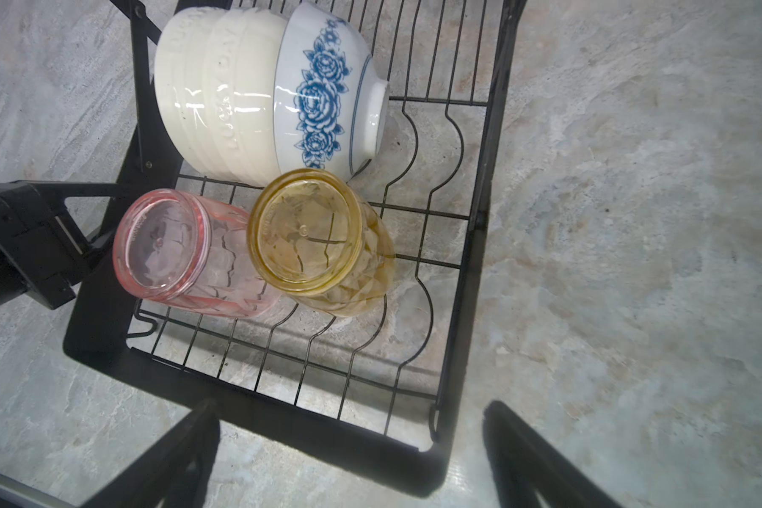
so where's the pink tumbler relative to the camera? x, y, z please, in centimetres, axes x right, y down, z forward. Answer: [-9.4, 0.5, 15.9]
